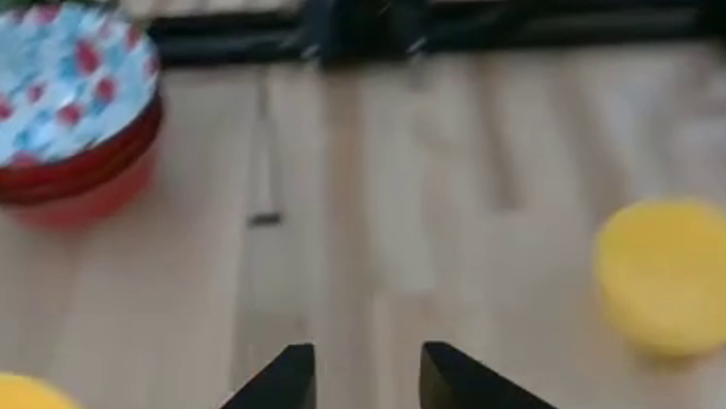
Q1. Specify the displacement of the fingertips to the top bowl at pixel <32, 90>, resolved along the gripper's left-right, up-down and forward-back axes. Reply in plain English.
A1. To get to the top bowl at pixel <32, 90>: 17.1cm left, 2.7cm up and 26.8cm forward.

